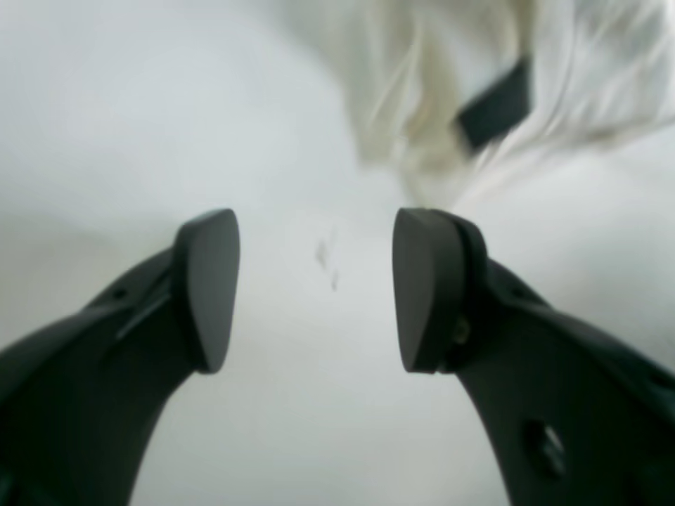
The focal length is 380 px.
| depth to pixel <279, 53> | 22.4cm. |
| pixel <27, 263> camera depth | 19.9cm. |
| pixel <330, 355> compared to pixel <164, 318>, nearer | Pixel <164, 318>. |
| distance pixel <176, 440> to pixel <503, 147> | 25.9cm. |
| estimated depth of pixel <503, 147> | 24.5cm. |
| pixel <72, 37> depth value | 20.7cm. |
